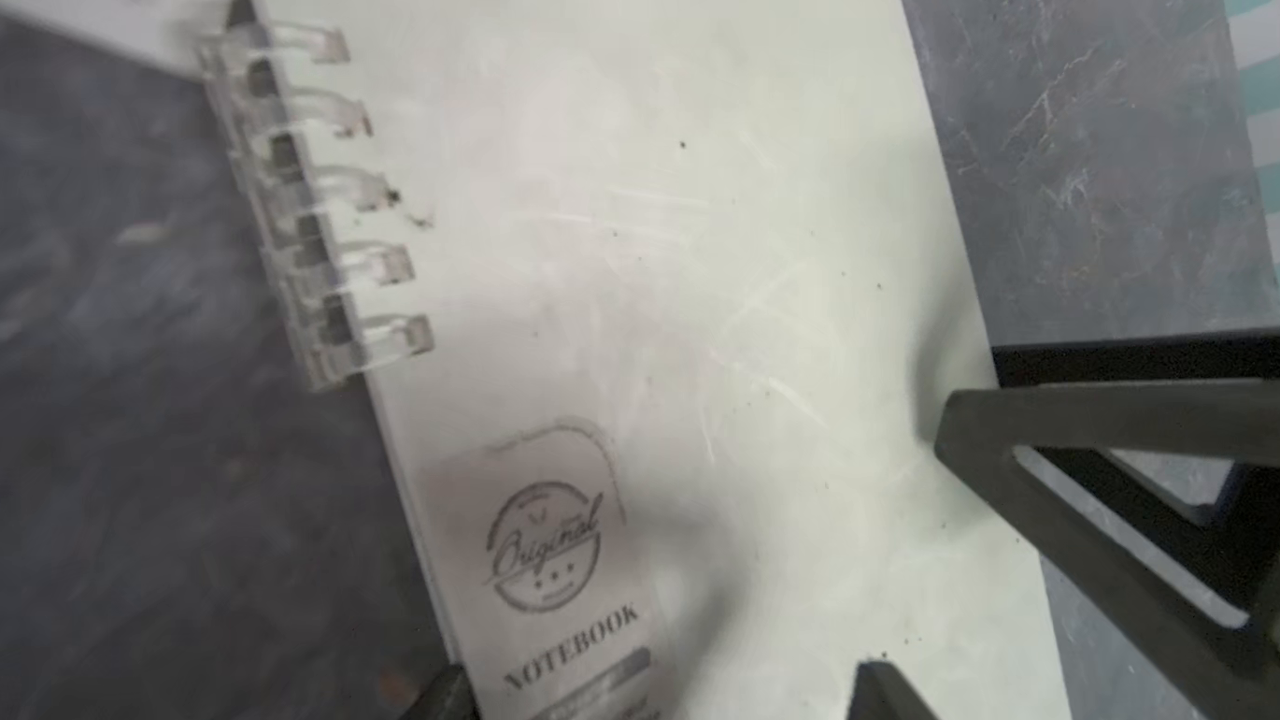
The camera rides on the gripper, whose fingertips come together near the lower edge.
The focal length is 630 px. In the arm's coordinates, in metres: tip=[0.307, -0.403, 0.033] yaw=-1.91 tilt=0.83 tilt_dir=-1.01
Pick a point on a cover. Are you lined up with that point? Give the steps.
Cover: at (675, 245)
Spot straight below the gripper: (608, 678)
Offset right in the image ≈ 0.011 m
Offset up in the image ≈ 0.073 m
Image right, in the arm's axes = (cos(yaw), sin(yaw)) = (cos(-1.91), sin(-1.91)) = (-0.333, -0.943)
Image up, in the arm's axes = (-sin(yaw), cos(yaw)) = (0.943, -0.333)
Move = offset right × image right + offset up × image up = 0.011 × (-0.333, -0.943) + 0.073 × (0.943, -0.333) = (0.065, -0.035) m
New position = tip + move = (0.307, -0.403) + (0.065, -0.035) = (0.372, -0.438) m
Distance to move = √(0.065² + (-0.035)²) = 0.074 m
Lined up (within 0.02 m)? 0.074 ≥ 0.02, so no
